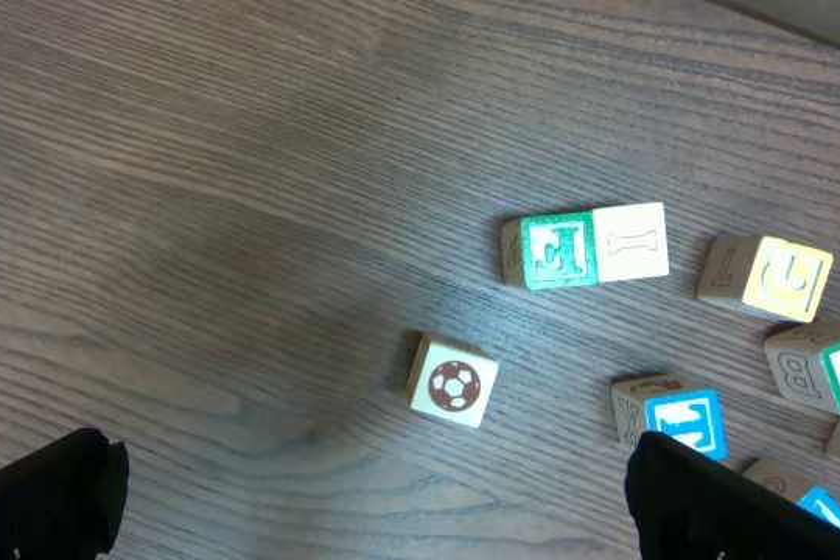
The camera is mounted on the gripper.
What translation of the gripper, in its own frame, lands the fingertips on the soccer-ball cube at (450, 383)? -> Right 1.5 inches, down 2.3 inches, forward 3.9 inches
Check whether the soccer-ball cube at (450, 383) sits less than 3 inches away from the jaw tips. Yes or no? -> No
